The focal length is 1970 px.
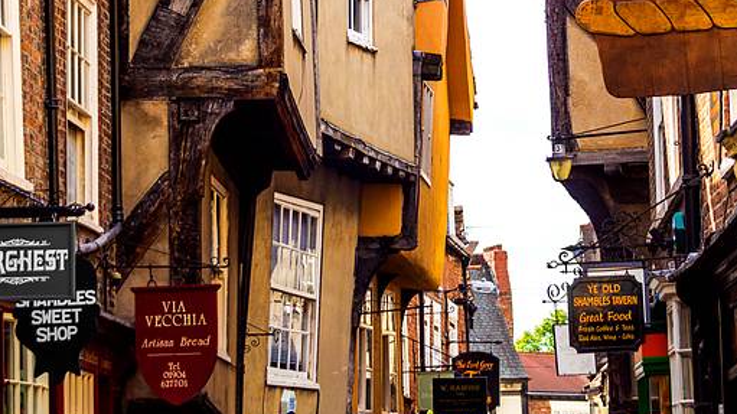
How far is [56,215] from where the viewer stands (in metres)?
12.1

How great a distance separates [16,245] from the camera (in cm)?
1022

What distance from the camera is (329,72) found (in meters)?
21.3

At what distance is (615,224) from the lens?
2512 centimetres

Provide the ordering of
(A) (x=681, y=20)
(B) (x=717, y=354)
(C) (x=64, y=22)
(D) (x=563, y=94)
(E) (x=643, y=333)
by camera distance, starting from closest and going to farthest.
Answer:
(A) (x=681, y=20) < (C) (x=64, y=22) < (B) (x=717, y=354) < (E) (x=643, y=333) < (D) (x=563, y=94)

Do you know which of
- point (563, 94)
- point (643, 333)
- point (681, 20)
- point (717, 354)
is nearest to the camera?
point (681, 20)

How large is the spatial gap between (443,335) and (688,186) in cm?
3142

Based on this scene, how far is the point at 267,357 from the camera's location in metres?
20.6

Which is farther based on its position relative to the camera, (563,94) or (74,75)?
(563,94)

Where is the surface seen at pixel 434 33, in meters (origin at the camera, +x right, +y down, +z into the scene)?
(0.91, -2.39, 27.17)

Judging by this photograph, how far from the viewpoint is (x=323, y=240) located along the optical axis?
2242 cm

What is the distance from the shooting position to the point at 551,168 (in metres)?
23.2

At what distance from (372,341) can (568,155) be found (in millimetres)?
5249

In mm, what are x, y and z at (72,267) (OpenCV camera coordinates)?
(-1544, 316, 10345)

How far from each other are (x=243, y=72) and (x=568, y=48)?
10256mm

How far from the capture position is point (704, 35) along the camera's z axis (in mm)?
11720

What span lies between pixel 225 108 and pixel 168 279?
1.44 m

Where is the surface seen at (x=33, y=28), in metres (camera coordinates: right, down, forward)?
(-2.23, -1.19, 13.21)

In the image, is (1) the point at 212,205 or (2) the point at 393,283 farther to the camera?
(2) the point at 393,283

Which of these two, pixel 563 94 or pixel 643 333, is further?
pixel 563 94

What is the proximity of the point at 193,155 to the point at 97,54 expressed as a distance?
3.91 feet

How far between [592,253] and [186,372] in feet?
67.8
